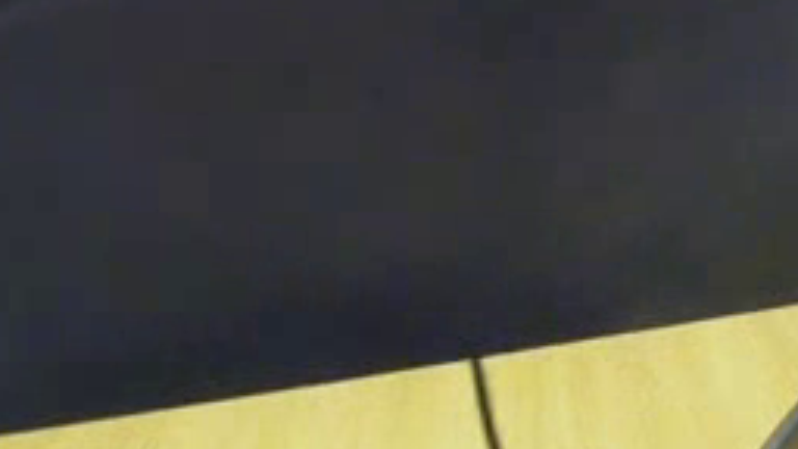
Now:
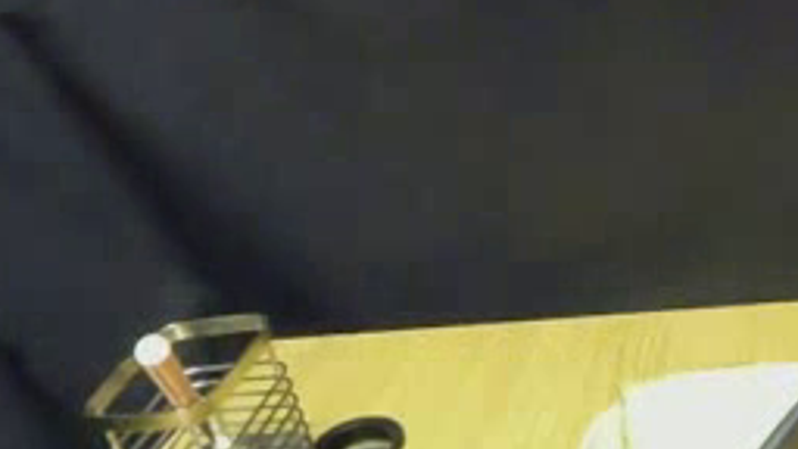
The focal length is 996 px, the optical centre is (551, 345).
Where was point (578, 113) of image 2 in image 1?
[69, 217]
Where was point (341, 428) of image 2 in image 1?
out of view
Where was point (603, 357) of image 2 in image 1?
out of view
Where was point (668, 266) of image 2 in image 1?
[187, 358]
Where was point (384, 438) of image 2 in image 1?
out of view
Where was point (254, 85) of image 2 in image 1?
out of view
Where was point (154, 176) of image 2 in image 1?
out of view
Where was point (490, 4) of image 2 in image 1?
out of view
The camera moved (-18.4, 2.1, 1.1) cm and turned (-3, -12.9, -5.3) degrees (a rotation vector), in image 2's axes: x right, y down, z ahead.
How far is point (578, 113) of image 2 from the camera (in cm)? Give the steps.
Match in image 1: (69, 217)
Lens distortion: too large to triangulate
Estimated depth ≈ 64.3 cm
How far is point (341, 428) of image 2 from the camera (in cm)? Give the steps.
Match in image 1: out of view, so can't triangulate
Estimated depth ≈ 61.0 cm
